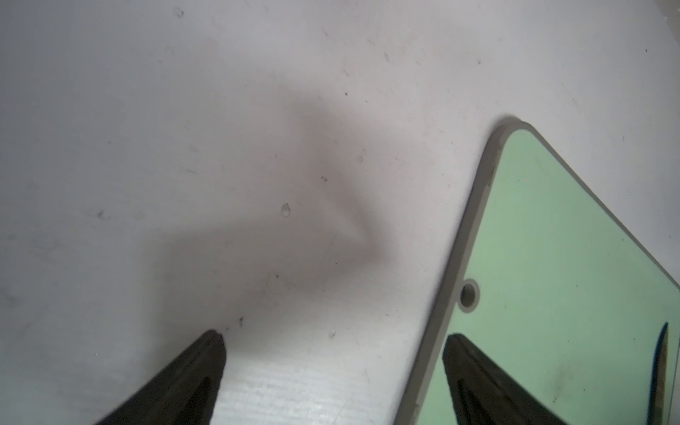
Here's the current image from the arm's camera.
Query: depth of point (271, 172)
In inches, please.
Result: roughly 4.0 in
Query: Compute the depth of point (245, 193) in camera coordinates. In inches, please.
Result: roughly 3.8 in
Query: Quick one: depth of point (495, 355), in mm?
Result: roughly 146 mm
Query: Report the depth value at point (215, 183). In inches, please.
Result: roughly 3.7 in
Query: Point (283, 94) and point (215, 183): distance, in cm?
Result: roughly 4.6 cm
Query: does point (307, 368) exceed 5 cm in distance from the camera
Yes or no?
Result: yes
